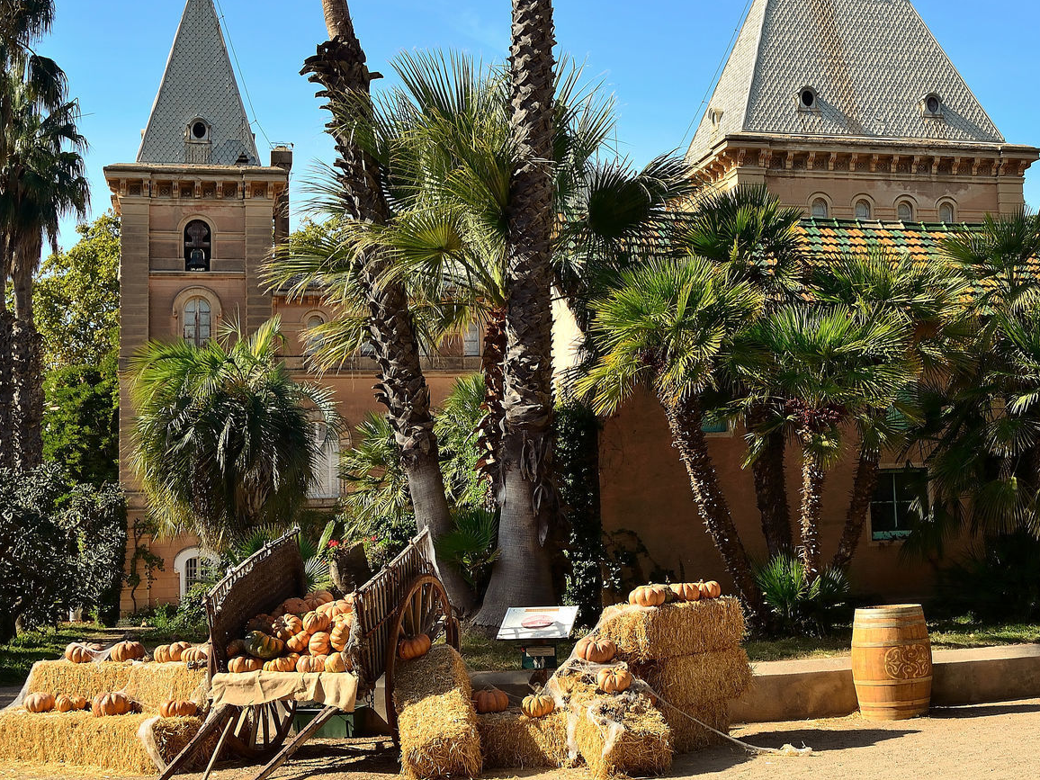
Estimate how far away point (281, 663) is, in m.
7.54
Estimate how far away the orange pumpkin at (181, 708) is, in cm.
778.9
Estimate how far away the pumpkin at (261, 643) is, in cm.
779.3
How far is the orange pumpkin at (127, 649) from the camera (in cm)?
871.9
